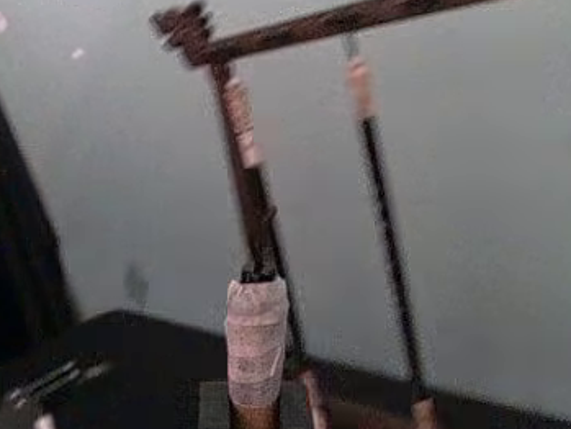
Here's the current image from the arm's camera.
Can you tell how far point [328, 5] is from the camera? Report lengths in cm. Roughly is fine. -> About 52 centimetres.
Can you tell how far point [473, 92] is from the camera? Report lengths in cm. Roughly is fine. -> About 47 centimetres.
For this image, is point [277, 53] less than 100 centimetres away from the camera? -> Yes.
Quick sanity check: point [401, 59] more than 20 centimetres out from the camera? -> Yes.
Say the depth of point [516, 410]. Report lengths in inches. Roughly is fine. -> About 22 inches.
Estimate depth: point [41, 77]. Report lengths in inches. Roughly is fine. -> About 34 inches.
